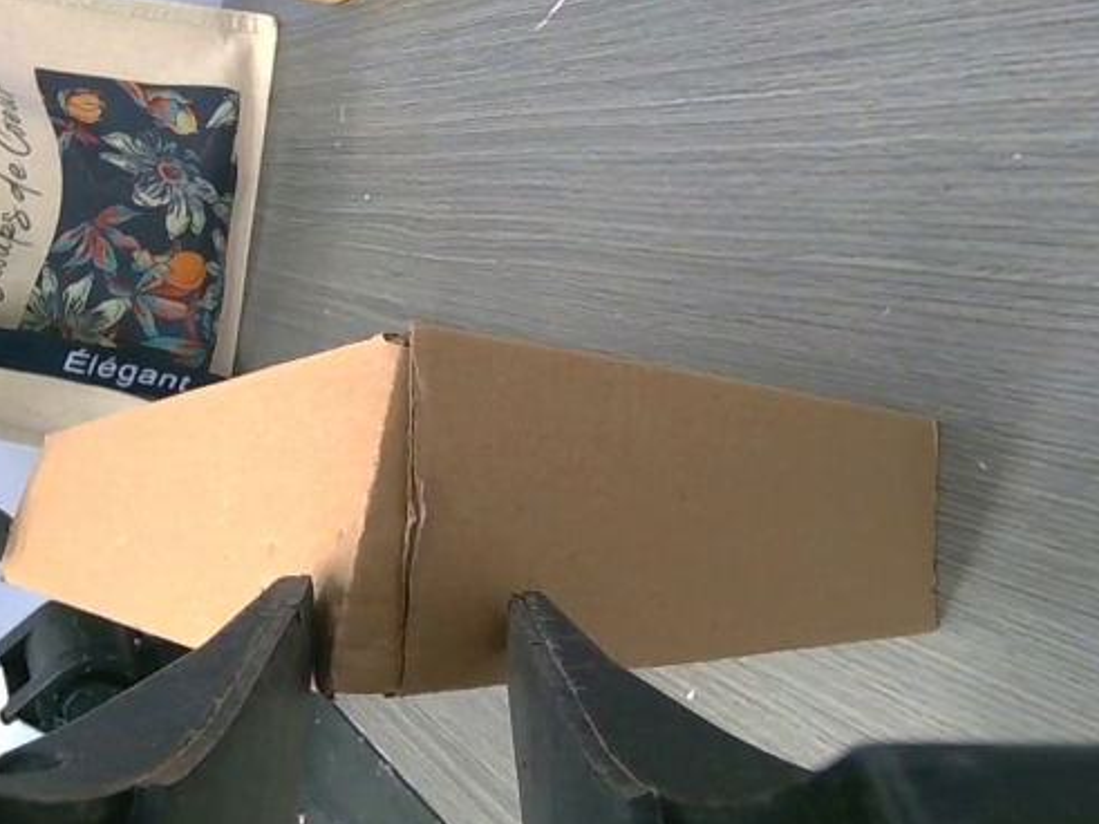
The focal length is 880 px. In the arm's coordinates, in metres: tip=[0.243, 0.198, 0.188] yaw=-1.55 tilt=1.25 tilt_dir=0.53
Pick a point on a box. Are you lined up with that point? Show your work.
Box: pixel (437, 471)
Where the gripper would land if lowered vertically: (408, 597)
Offset right in the image: about 0.007 m
Offset up in the image: about 0.021 m
Image right, in the arm's axes = (cos(yaw), sin(yaw)) = (cos(-1.55), sin(-1.55)) = (0.021, -1.000)
Image up, in the arm's axes = (-sin(yaw), cos(yaw)) = (1.000, 0.021)
Move = offset right * image right + offset up * image up = 0.007 * (0.021, -1.000) + 0.021 * (1.000, 0.021) = (0.021, -0.007) m
Target = tip + move = (0.243, 0.198) + (0.021, -0.007) = (0.264, 0.191) m
Length of the move = sqrt(0.021^2 + (-0.007)^2) = 0.022 m
Lined up (within 0.02 m)? 0.022 >= 0.02, so no
